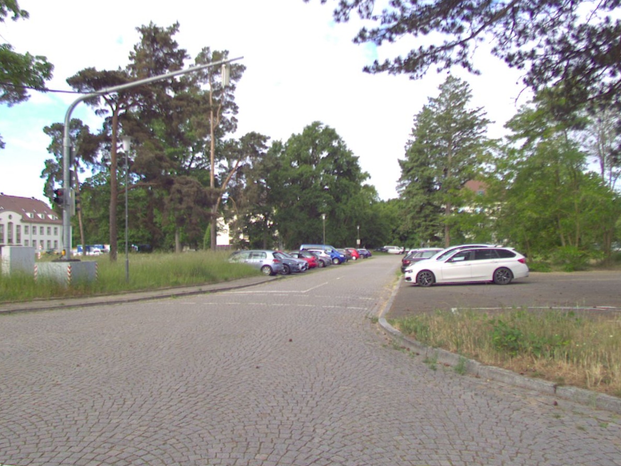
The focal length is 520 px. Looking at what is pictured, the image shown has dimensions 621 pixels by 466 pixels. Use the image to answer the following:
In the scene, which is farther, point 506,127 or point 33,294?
point 506,127

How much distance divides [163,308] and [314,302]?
173 inches

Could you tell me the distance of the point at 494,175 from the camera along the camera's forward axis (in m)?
30.2

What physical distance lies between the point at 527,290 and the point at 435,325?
1059 centimetres

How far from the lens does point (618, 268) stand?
1121 inches

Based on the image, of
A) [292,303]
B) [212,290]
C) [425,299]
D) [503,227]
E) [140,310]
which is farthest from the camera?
[503,227]

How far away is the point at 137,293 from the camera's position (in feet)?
58.2

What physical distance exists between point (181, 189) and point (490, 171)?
58.9ft

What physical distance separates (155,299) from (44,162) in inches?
2626

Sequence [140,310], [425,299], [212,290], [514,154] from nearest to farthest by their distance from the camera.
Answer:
[140,310]
[425,299]
[212,290]
[514,154]

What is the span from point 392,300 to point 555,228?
54.9 ft

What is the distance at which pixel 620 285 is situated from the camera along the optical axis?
19.0 meters

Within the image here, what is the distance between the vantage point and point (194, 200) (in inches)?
1165

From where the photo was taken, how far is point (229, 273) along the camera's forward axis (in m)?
24.8

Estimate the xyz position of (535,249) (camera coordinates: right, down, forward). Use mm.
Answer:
(12482, 884, 30423)

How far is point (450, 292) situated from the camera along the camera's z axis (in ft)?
61.4

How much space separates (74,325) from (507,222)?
25.3 meters

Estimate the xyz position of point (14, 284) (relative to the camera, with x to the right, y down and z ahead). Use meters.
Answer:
(-9.05, 1.53, 15.22)

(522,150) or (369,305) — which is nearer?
(369,305)

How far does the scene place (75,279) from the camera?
632 inches

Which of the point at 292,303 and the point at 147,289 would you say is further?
the point at 147,289

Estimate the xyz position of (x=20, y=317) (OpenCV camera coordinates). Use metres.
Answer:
(-7.27, 2.06, 12.48)

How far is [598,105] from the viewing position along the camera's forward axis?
557 inches
